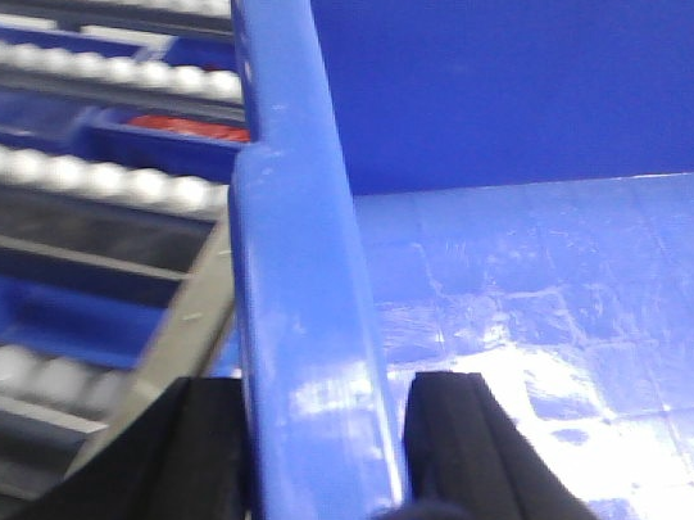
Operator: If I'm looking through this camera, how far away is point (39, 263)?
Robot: 0.410 m
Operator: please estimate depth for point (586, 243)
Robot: 0.329 m
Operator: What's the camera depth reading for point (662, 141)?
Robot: 0.329 m
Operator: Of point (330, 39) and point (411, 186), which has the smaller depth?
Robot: point (330, 39)
